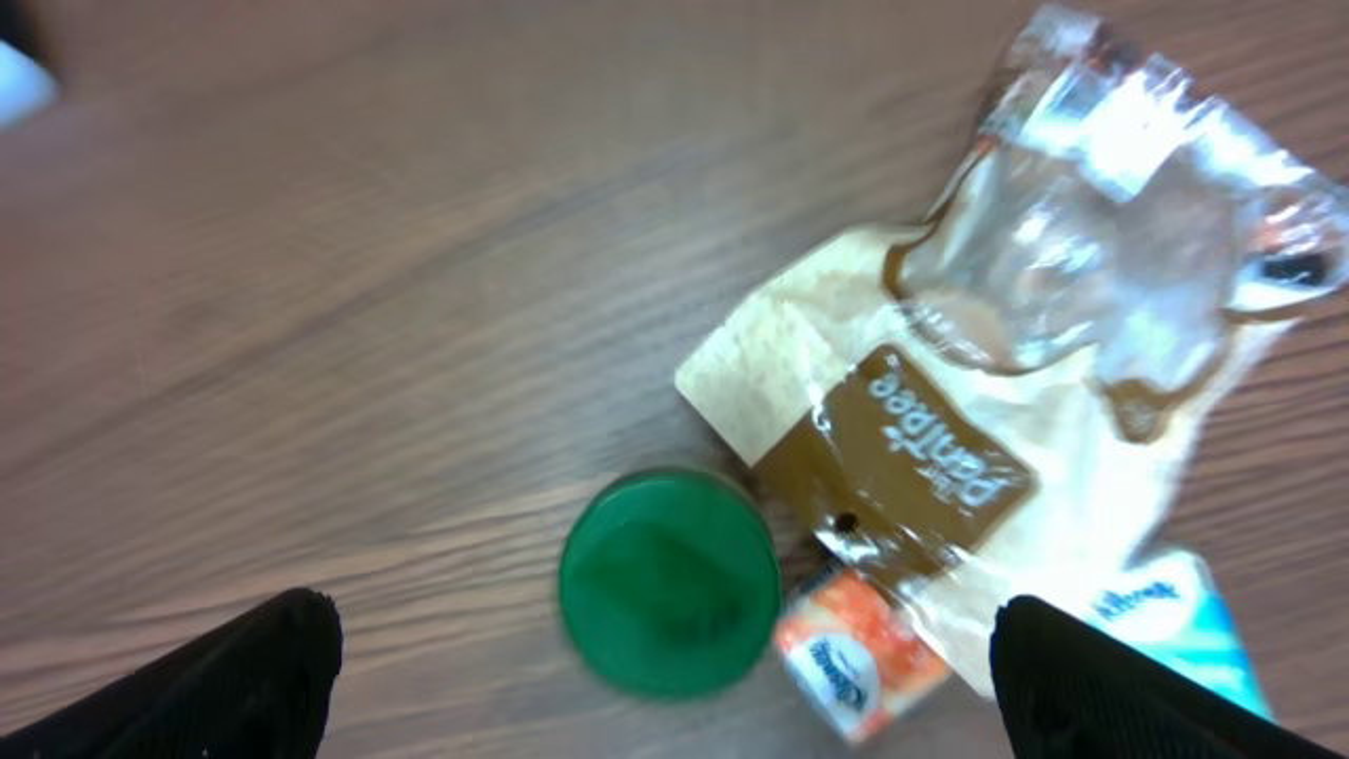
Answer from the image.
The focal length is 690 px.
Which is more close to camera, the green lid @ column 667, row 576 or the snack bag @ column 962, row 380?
The green lid
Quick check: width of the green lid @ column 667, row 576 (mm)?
Approximately 63 mm
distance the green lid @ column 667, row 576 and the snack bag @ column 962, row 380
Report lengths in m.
Approximately 0.118 m
